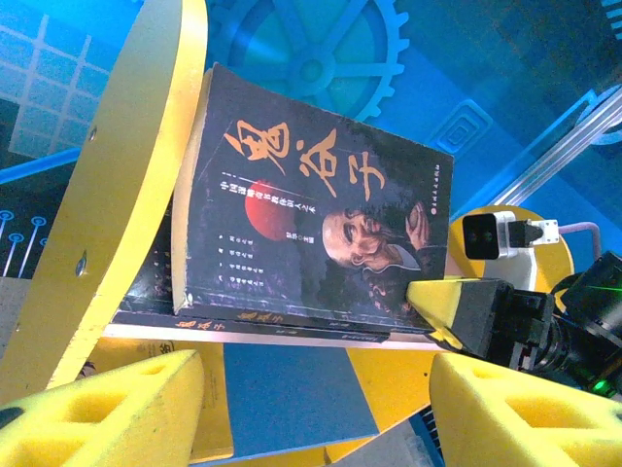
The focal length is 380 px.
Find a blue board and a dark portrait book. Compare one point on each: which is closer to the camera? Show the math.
Blue board: at (296, 398), depth ≈ 55.3 cm
Dark portrait book: at (309, 211), depth ≈ 25.1 cm
Depths: 25.1 < 55.3
Closer: dark portrait book
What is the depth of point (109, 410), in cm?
7.1
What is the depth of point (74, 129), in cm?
45.1
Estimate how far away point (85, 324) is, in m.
0.179
